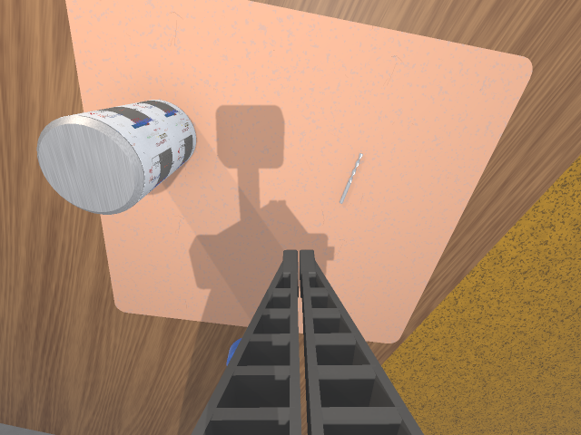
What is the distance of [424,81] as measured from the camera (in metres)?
0.263

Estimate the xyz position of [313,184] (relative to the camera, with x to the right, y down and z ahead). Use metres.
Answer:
(0.026, -0.037, 0.311)

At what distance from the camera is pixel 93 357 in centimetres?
44.8

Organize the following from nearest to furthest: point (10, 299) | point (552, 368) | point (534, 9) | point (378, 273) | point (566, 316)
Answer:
point (534, 9), point (378, 273), point (10, 299), point (566, 316), point (552, 368)

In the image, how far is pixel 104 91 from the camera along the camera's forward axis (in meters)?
0.268

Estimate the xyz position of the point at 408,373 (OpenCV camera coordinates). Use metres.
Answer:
(0.730, 0.973, 1.741)

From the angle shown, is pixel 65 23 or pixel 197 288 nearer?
pixel 65 23

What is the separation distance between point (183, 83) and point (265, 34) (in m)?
0.088

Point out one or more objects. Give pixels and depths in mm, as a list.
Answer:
- can [114, 153]: 173 mm

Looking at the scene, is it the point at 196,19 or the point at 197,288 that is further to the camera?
the point at 197,288

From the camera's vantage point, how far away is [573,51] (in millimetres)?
253

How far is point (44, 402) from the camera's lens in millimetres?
505

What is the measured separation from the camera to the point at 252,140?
28.9 cm

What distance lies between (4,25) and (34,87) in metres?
0.050

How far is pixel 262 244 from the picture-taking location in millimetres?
347

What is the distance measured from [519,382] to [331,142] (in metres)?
2.344

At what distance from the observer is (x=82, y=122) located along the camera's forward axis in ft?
0.542

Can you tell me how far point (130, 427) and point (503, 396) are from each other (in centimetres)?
228.8
